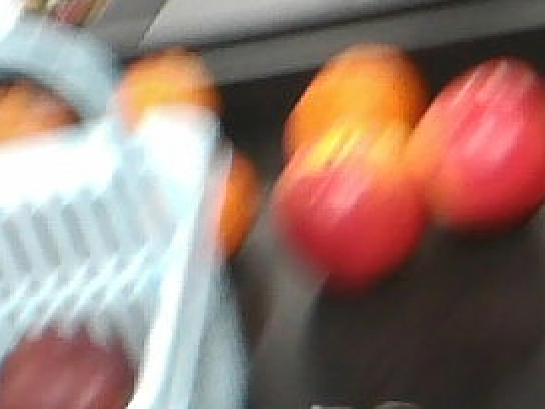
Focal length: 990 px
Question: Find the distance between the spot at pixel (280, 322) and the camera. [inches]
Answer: 24.3

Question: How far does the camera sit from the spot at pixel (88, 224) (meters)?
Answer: 0.542

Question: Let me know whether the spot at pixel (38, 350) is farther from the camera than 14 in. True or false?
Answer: true

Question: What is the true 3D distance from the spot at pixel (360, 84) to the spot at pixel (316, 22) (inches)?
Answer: 9.2

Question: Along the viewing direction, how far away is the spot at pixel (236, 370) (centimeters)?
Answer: 57.8

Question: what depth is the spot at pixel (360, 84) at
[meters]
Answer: 0.702

